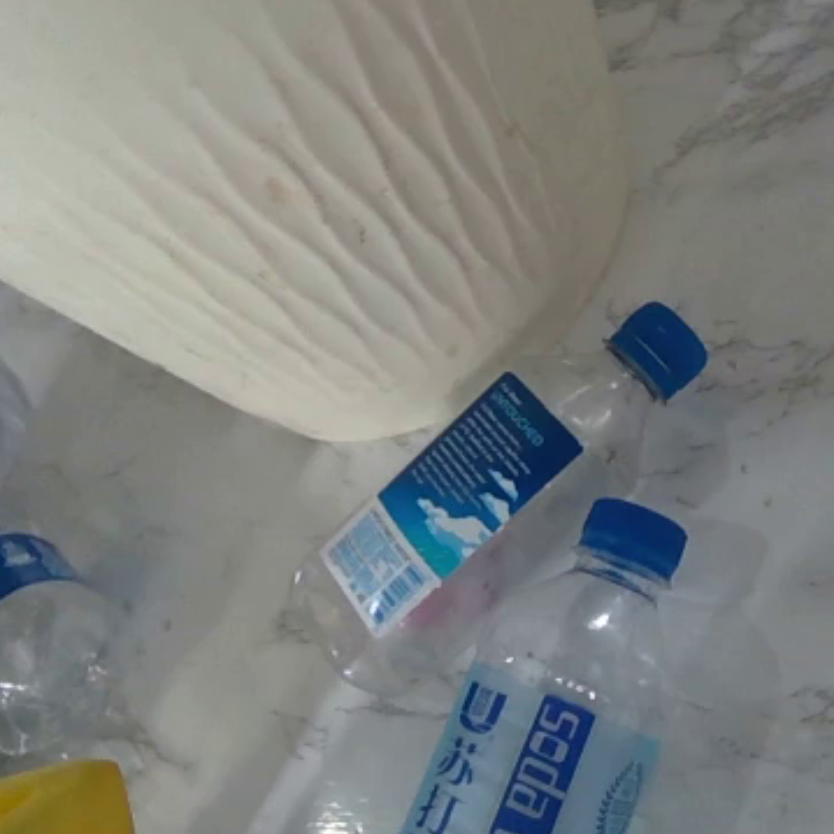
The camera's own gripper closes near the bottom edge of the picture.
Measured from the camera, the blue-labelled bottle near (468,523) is 0.291 meters away.
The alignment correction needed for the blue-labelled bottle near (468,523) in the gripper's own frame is 0.007 meters left and 0.067 meters down.
